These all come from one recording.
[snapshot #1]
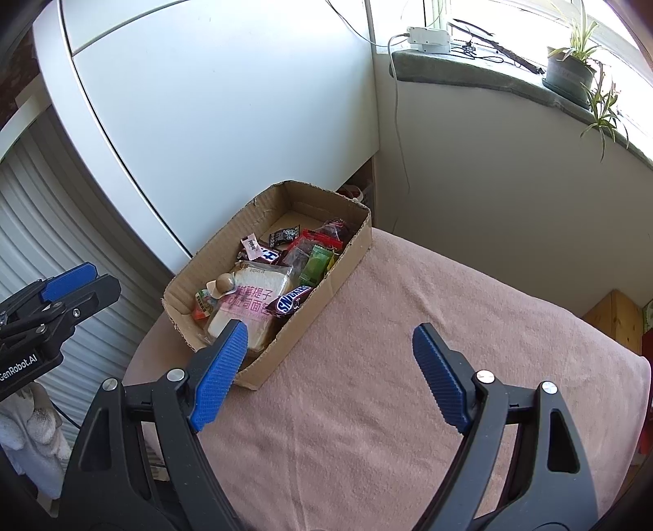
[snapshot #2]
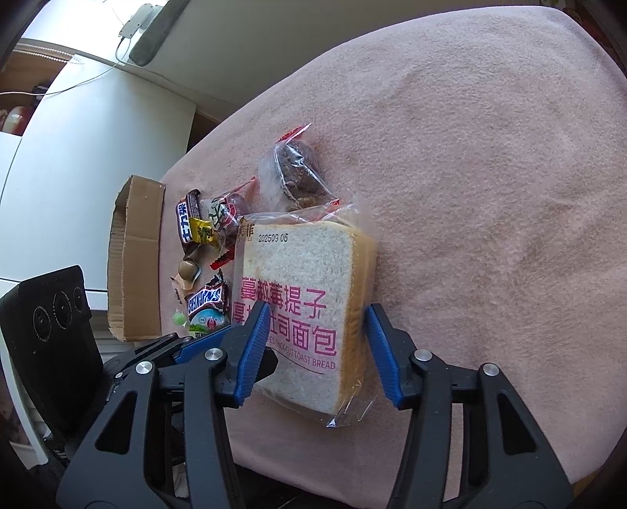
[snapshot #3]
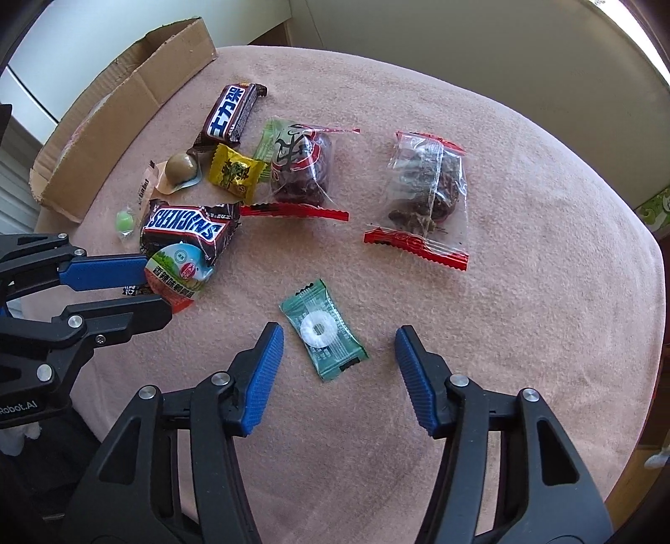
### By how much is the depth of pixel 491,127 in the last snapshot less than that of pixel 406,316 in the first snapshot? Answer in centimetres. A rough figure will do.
13 cm.

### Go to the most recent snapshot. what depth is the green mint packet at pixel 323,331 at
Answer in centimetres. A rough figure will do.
Approximately 12 cm.

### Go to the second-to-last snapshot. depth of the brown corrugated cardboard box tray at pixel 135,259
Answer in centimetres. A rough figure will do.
Approximately 28 cm.

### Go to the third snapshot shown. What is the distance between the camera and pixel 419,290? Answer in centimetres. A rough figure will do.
Approximately 13 cm.

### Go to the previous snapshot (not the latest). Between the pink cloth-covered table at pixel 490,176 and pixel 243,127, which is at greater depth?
Pixel 243,127.

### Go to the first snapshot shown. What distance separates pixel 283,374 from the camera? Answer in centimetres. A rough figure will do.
Approximately 26 cm.

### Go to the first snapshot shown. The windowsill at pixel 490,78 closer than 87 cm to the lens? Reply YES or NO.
YES.

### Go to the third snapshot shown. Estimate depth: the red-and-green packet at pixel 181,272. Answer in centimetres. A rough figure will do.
Approximately 12 cm.

